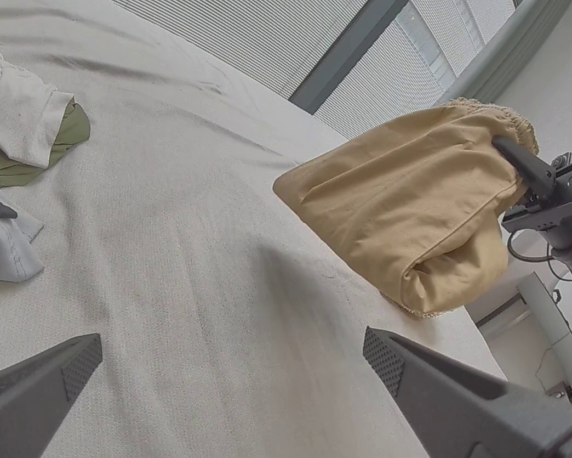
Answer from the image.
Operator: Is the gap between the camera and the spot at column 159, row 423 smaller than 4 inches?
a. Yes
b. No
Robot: b.
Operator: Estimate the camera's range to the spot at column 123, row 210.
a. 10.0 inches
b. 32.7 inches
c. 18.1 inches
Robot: a.
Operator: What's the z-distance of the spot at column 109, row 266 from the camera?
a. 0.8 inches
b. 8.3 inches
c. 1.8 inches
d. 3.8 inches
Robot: b.
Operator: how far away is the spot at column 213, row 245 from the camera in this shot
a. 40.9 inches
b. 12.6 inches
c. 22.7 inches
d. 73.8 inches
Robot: b.
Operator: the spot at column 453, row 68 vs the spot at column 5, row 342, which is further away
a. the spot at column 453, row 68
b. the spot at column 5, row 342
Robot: a.
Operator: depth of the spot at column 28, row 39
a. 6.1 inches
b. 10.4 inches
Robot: b.
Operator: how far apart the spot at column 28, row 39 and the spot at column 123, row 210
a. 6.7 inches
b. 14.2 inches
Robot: b.
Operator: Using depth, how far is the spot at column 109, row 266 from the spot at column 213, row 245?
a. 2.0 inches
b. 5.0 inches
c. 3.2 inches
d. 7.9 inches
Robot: b.
